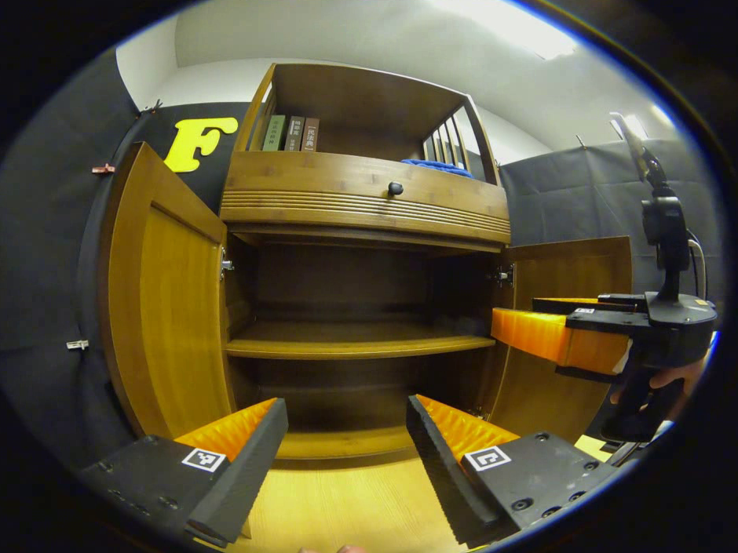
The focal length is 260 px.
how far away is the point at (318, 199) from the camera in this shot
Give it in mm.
380 mm
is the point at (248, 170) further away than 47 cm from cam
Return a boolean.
false
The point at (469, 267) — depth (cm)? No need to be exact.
61 cm
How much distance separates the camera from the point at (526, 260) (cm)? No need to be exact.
42 cm
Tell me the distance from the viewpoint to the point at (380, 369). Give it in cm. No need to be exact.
82 cm
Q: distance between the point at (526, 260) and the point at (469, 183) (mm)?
213 mm
